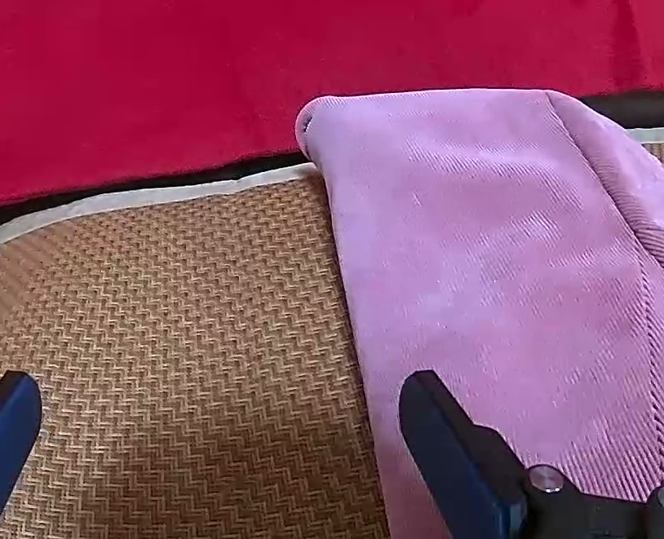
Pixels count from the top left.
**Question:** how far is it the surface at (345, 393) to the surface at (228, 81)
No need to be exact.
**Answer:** 282 millimeters

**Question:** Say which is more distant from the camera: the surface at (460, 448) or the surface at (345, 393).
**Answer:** the surface at (345, 393)

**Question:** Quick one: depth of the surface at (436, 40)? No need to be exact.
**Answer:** 413 millimeters

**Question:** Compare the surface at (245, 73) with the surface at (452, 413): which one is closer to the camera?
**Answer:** the surface at (452, 413)

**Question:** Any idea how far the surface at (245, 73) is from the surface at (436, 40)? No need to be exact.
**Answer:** 176 millimeters

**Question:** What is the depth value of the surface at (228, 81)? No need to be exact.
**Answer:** 395 millimeters

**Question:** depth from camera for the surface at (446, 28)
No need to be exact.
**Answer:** 413 millimeters

